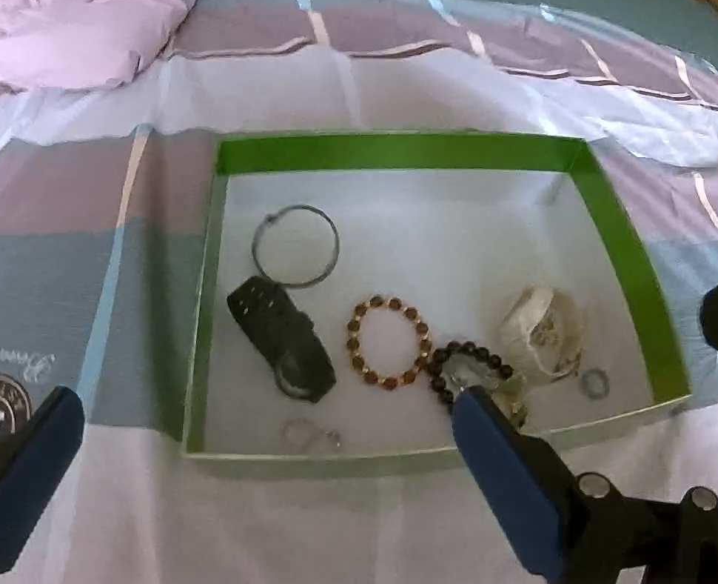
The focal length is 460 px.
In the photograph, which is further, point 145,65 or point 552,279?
point 145,65

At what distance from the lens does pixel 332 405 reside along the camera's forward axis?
0.27 metres

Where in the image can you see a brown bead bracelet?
[388, 340]

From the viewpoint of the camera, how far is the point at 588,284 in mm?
324

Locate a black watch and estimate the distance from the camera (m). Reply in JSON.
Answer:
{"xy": [283, 340], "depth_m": 0.227}

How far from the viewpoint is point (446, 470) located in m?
0.25

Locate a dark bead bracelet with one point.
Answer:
(470, 365)

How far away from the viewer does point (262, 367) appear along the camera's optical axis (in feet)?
0.90

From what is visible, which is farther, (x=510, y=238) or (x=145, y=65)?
(x=145, y=65)

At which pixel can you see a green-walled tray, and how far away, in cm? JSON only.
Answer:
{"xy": [629, 250], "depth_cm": 27.1}

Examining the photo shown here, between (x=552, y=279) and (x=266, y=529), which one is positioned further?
(x=552, y=279)

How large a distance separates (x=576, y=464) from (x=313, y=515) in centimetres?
16.6

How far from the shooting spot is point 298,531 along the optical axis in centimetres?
22.6

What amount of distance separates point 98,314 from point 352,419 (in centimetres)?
18.7

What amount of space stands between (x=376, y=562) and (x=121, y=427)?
0.17 m

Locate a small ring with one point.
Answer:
(594,383)

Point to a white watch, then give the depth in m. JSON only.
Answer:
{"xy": [544, 331], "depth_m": 0.289}

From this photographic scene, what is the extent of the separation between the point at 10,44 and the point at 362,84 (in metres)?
0.39

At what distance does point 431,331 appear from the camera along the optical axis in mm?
297

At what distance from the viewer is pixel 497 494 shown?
90mm

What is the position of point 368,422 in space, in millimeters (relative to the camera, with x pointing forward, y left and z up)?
(263, -8, -76)

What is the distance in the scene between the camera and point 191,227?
0.33 m

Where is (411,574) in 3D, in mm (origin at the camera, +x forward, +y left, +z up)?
(218, -36, -156)
